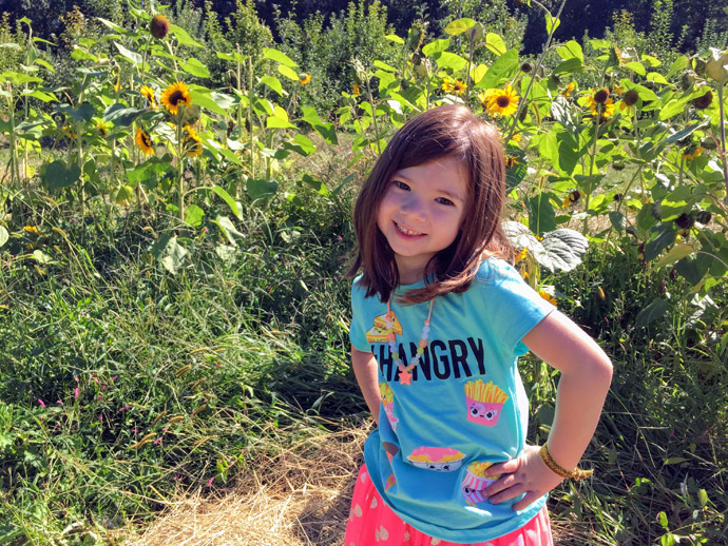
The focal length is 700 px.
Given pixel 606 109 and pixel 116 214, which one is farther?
pixel 116 214

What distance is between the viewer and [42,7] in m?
11.8

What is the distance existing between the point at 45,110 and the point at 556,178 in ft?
19.3

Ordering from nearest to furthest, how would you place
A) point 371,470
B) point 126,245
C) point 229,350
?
point 371,470, point 229,350, point 126,245

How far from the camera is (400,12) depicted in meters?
11.4

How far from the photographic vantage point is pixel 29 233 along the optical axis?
3010 millimetres

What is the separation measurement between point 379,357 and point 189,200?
2129 millimetres

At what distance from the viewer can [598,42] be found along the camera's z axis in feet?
8.50

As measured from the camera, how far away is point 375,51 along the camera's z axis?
7.43 metres

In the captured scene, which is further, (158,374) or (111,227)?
(111,227)

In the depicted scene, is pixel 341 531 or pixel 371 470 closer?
pixel 371 470

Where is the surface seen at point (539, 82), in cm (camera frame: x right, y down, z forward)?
(59, -64, 236)

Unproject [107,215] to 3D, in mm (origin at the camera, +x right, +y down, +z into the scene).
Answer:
(-1145, -256, 3127)

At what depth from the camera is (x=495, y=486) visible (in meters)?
1.07

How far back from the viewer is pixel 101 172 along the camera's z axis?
3803mm

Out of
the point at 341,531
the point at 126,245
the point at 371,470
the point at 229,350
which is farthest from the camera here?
the point at 126,245

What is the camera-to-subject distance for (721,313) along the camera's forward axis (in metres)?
2.15

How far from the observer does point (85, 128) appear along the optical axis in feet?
10.1

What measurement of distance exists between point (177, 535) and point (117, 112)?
1.58 metres

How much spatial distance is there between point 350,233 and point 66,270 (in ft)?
3.90

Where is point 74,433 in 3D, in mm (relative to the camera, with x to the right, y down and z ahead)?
(-851, 473, 2061)

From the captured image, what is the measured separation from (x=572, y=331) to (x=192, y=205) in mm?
2251

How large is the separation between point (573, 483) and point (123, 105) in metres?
2.14
